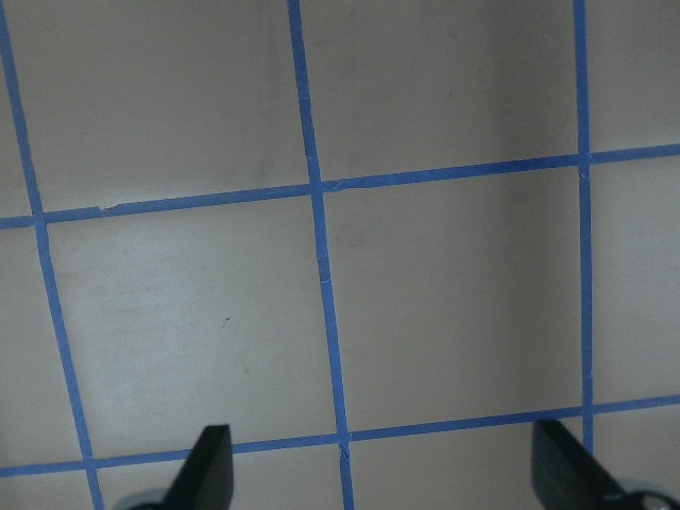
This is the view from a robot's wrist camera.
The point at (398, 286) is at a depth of 18 in.
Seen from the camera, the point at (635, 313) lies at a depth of 19 in.
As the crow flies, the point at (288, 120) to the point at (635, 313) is 15 in.
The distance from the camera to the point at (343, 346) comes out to 18 in.
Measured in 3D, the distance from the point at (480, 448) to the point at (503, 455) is 1 in.
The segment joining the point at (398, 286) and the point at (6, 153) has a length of 14 in.
